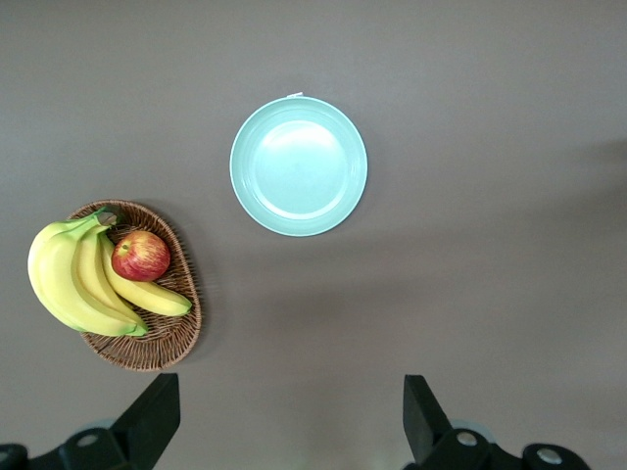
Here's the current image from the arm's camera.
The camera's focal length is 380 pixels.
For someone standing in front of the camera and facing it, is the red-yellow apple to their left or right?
Right

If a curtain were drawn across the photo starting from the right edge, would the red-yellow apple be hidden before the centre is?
No

